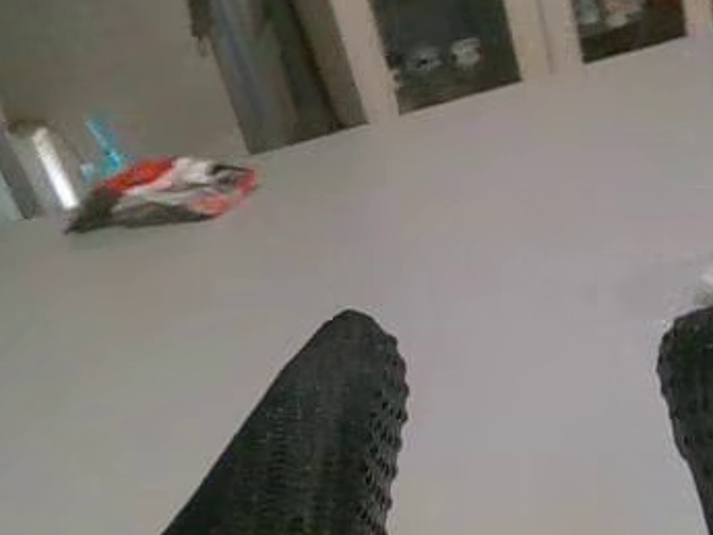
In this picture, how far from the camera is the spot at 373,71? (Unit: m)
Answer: 1.300 metres
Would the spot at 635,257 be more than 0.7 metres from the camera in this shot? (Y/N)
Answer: N
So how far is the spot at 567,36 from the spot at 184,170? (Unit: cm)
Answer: 93.5 centimetres
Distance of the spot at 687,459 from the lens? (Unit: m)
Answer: 0.096 metres
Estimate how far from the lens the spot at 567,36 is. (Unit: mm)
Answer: 1369 millimetres
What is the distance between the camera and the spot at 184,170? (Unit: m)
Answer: 0.624 metres
